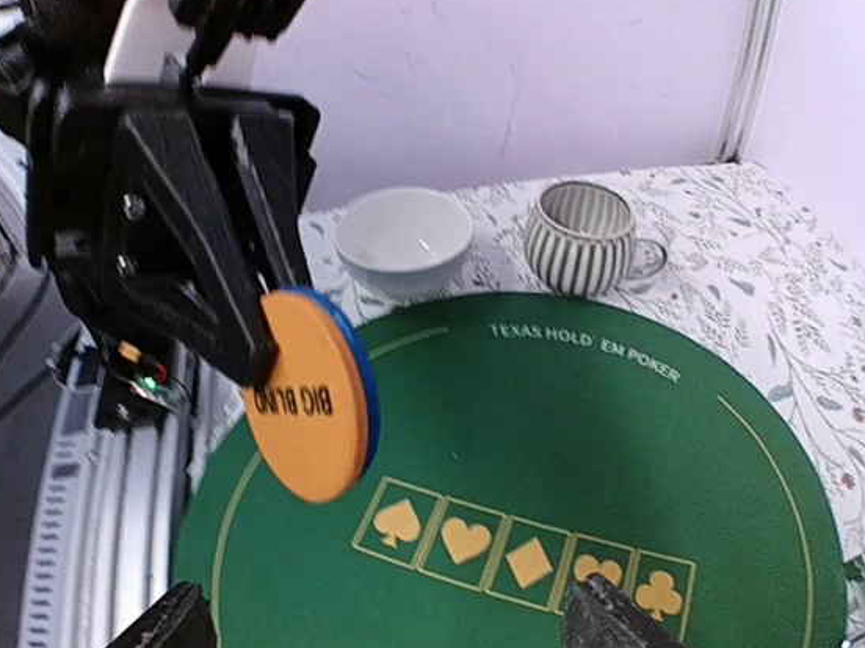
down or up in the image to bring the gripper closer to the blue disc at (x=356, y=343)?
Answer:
Up.
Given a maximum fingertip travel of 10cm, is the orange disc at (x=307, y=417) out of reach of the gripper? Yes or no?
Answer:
No.
